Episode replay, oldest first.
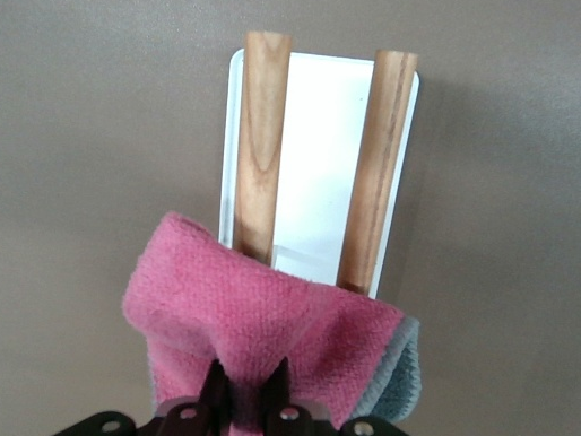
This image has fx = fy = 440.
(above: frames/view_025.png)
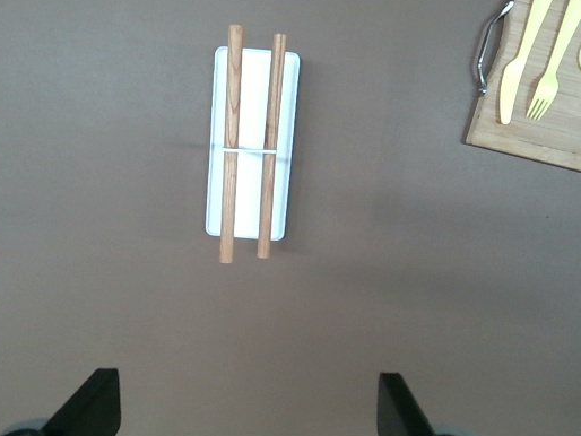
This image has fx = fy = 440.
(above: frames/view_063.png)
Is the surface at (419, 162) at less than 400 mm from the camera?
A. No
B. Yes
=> A. No
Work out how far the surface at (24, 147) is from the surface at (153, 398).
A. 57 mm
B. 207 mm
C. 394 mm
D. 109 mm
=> C. 394 mm
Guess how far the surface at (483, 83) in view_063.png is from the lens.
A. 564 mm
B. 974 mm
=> A. 564 mm
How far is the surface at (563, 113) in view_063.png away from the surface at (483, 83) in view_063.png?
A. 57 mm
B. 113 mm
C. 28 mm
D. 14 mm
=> B. 113 mm
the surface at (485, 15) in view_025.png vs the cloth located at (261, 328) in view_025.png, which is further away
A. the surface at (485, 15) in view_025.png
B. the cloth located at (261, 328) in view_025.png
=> A. the surface at (485, 15) in view_025.png
